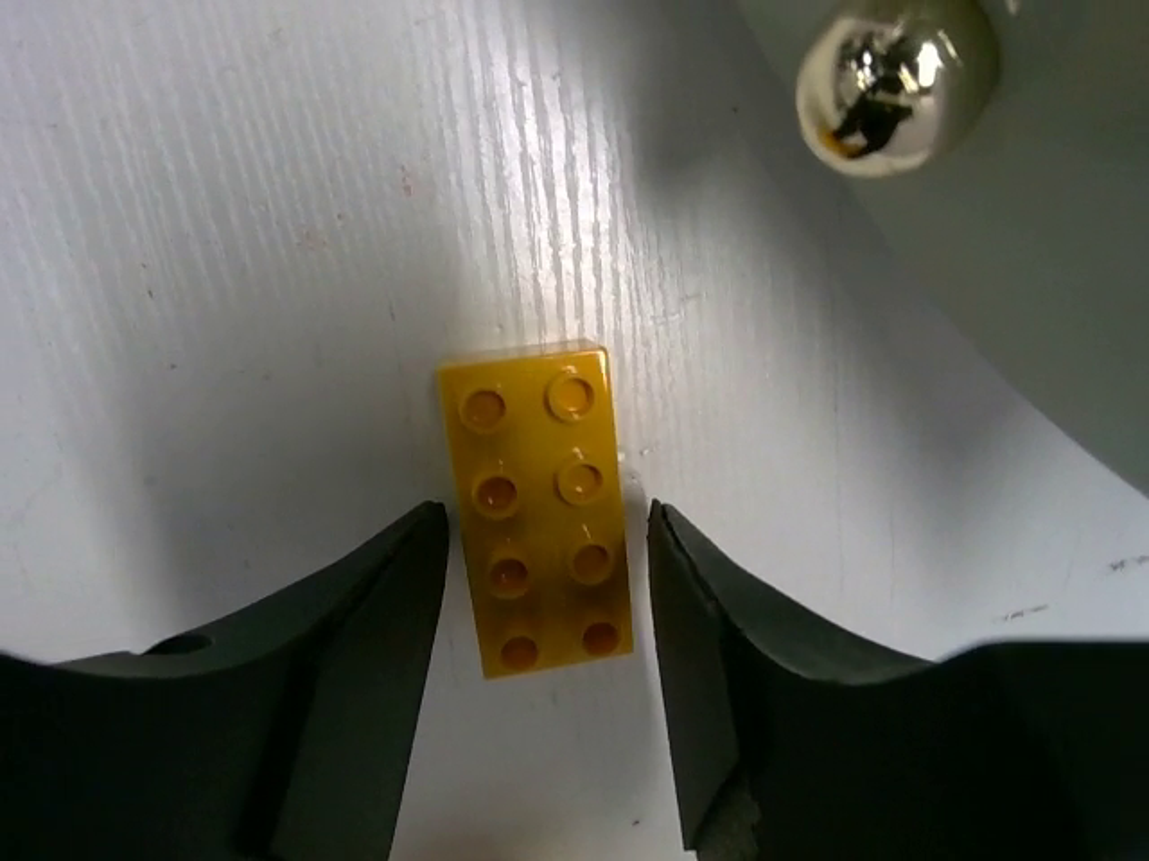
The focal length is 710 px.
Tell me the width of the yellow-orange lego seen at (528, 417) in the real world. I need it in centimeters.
Roughly 3.2 cm

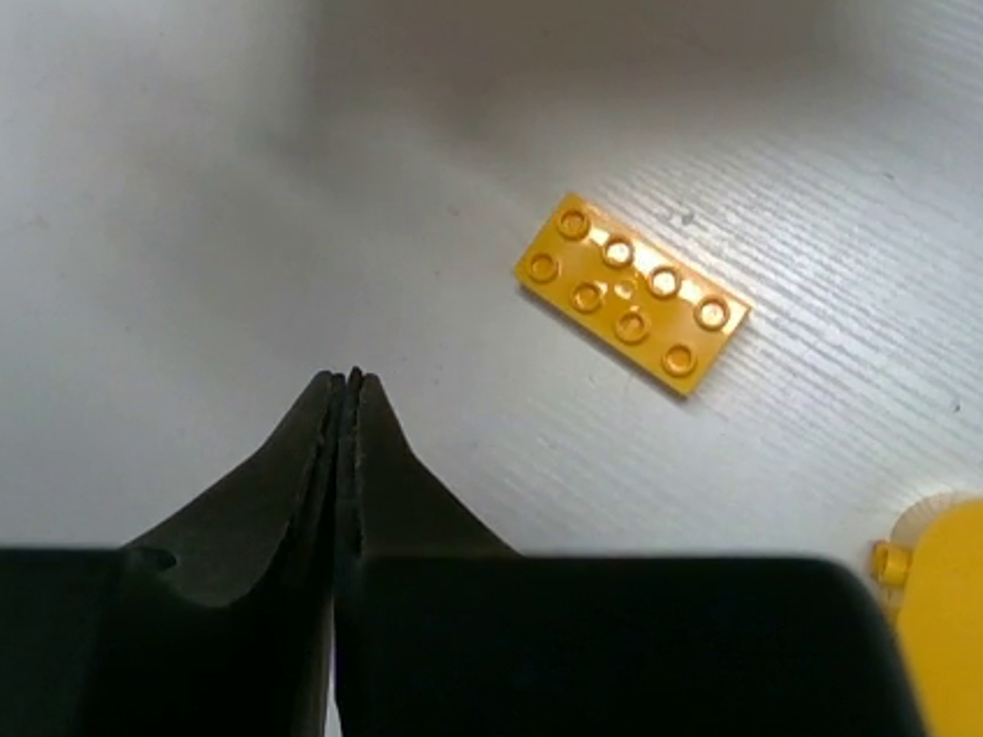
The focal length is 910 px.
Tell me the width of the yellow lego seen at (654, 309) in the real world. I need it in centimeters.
Roughly 3.1 cm

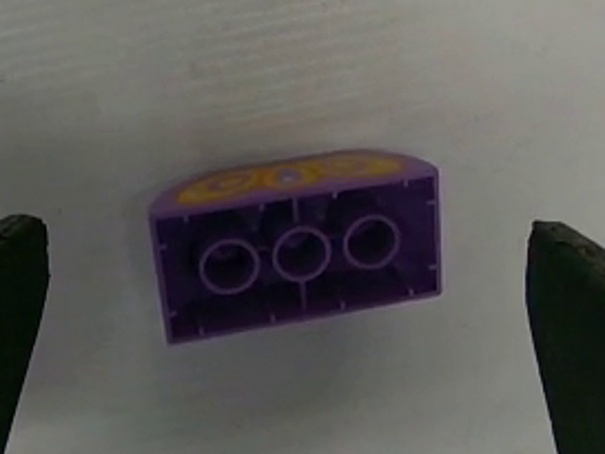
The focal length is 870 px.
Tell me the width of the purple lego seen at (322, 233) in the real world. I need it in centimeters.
Roughly 3.6 cm

